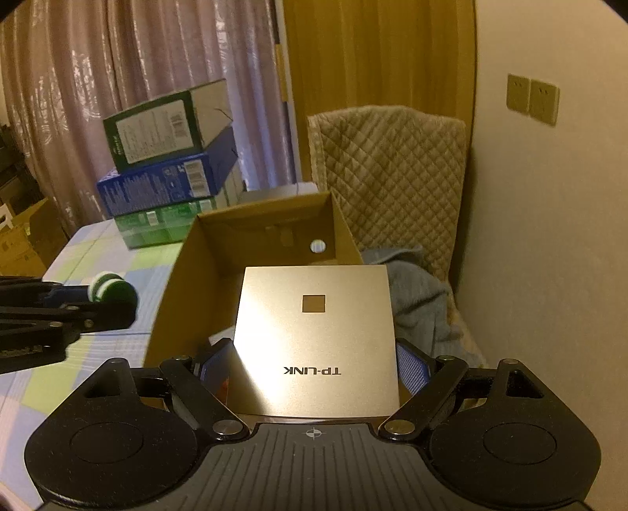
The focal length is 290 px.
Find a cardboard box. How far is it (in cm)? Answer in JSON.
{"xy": [177, 283], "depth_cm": 32.3}
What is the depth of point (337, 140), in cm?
64.1
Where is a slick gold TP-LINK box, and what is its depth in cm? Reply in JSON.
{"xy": [314, 338], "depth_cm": 13.4}
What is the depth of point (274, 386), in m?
0.122
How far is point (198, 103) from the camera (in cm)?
43.8
